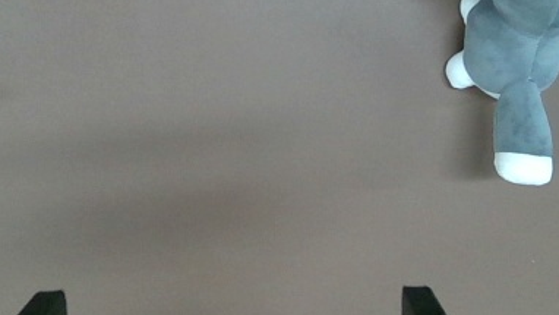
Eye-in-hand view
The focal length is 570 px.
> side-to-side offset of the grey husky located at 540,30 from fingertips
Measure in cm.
About 25.9cm right.
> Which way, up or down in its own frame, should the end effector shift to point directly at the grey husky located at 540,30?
Move the gripper up.
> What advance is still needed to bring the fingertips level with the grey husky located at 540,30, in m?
About 0.359m along the axis.
